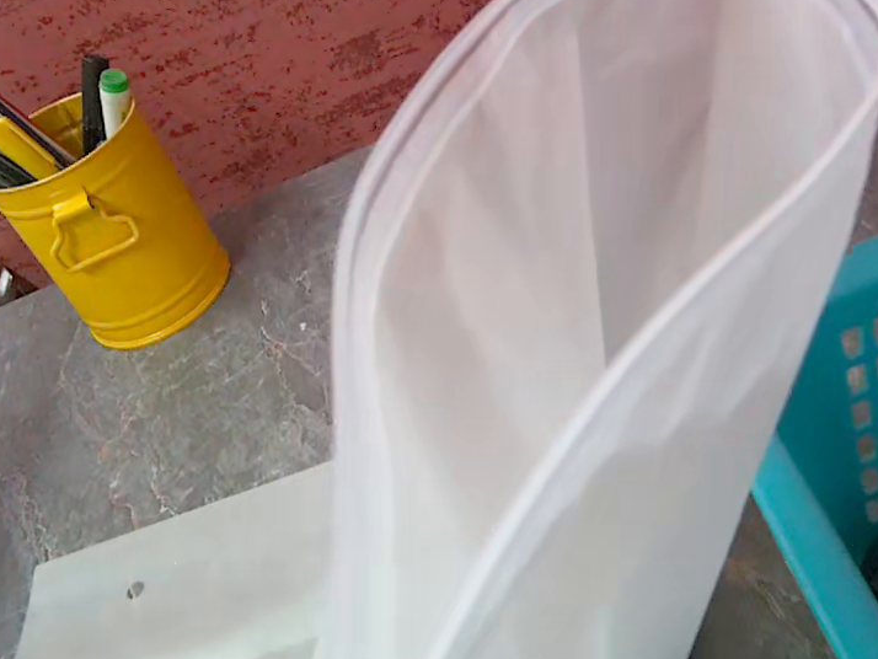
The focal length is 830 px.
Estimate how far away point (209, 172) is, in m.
0.647
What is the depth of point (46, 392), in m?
0.492
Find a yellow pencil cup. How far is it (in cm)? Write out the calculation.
Position in the image: (116, 230)
Endpoints: (72, 164), (172, 333)
Apparent size = sqrt((172 - 72)^2 + (333 - 164)^2) = 196 px
Actual size: about 11.0 cm
Depth = focal length * actual size / apparent size = 830 * 11.0 / 196 = 46.6 cm
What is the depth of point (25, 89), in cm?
57.0
